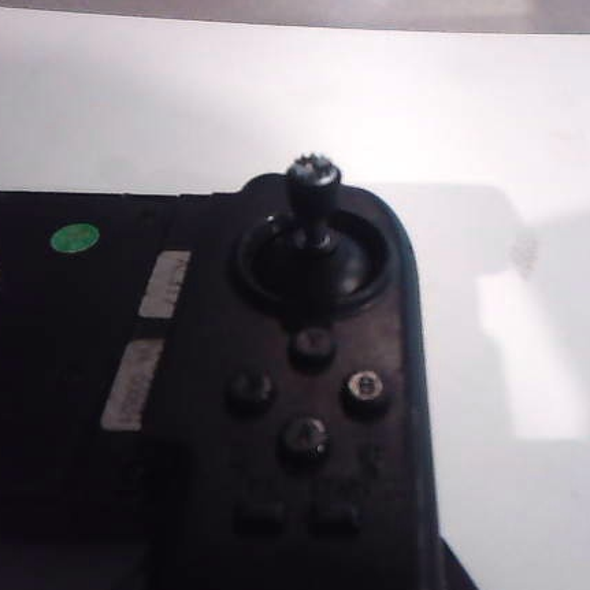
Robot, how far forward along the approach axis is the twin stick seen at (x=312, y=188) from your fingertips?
26 mm
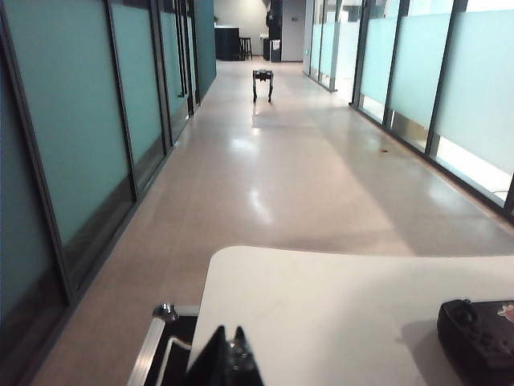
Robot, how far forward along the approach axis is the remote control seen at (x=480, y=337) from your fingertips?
208 mm
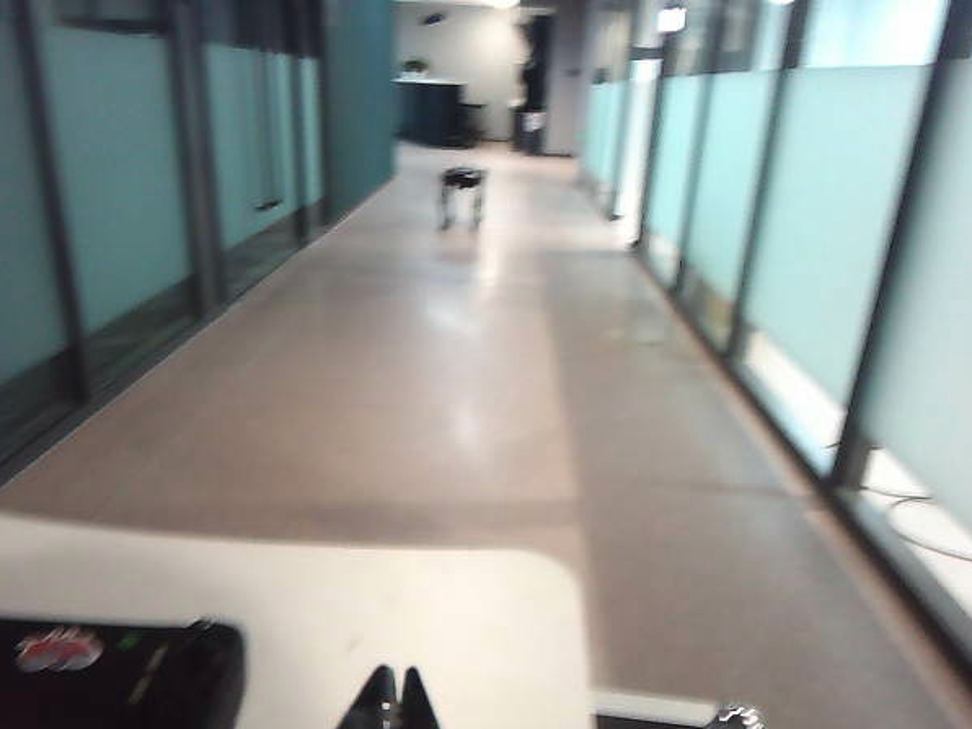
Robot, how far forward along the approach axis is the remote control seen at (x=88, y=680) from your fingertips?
209 mm
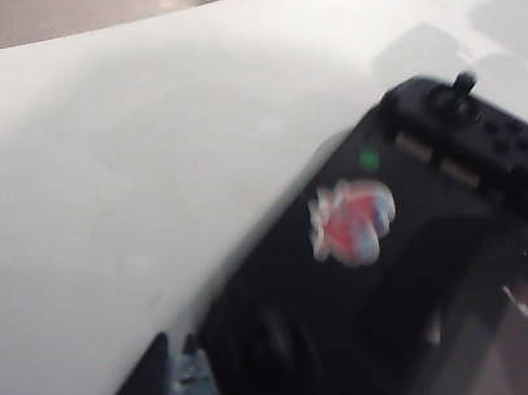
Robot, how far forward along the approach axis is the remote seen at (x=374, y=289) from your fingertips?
125 mm
